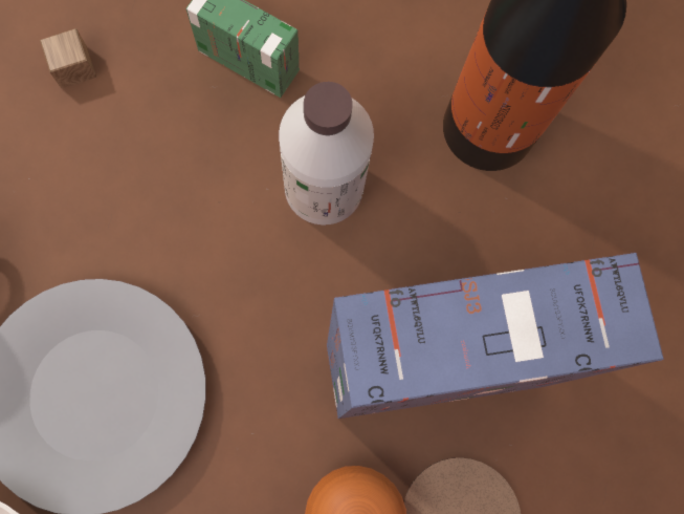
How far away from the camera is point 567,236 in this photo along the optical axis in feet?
2.00

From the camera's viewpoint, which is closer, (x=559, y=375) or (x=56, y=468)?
(x=559, y=375)

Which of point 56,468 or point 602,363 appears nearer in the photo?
point 602,363

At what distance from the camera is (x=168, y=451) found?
545mm

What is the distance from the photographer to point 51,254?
58.9 centimetres

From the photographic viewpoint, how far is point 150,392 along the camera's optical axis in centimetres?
56.4

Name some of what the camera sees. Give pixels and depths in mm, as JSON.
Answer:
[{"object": "plate", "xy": [88, 397], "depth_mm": 561}, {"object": "box", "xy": [489, 335], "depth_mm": 383}, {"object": "block", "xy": [68, 58], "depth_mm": 596}, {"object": "bottle", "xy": [325, 153], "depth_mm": 484}]

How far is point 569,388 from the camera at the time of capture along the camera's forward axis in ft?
1.91

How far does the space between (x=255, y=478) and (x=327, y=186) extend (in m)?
0.22

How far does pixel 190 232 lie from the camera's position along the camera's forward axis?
0.60 meters

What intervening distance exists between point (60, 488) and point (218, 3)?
0.38 metres

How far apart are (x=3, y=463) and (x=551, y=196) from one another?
1.520 ft

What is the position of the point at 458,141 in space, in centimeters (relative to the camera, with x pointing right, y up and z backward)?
(9.1, 9.1, -59.8)

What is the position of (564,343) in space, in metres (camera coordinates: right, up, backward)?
(0.111, -0.043, -0.383)

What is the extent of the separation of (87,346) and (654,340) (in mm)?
396

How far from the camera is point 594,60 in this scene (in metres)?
0.46

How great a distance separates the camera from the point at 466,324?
384 millimetres

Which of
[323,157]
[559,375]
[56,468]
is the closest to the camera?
[559,375]
